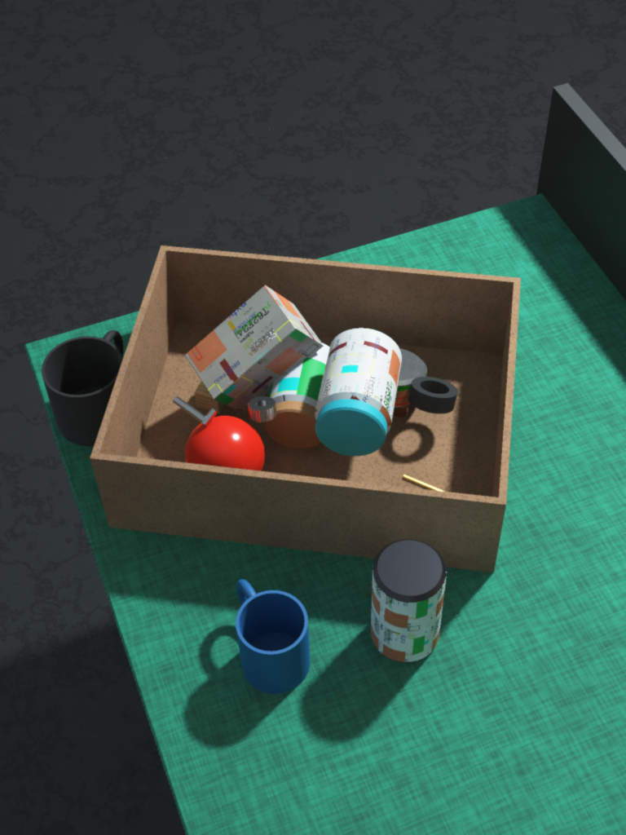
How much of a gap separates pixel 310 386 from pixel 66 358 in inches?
10.79

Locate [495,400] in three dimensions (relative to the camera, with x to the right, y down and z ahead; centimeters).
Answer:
(20.4, -1.9, 135.3)

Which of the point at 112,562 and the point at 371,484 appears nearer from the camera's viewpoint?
the point at 371,484

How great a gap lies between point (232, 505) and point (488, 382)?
0.35 metres

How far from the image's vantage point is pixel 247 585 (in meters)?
1.13

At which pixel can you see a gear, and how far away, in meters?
(262, 408), 1.248 meters

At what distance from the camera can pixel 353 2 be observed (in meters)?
3.06

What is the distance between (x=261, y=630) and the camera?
1.17 meters

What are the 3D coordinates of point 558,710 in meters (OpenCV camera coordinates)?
(0.228, 0.272, 1.122)

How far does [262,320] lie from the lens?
1254mm

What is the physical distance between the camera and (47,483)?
2.14 metres

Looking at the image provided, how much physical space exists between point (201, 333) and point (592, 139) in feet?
1.67

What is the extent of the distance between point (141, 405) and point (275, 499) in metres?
0.22

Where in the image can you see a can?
(407, 599)

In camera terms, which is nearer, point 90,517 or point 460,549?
point 460,549

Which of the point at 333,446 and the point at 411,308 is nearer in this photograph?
the point at 333,446

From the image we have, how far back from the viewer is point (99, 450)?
117.4 centimetres

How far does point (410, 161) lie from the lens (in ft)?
8.76

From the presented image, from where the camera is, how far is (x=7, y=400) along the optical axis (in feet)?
7.43
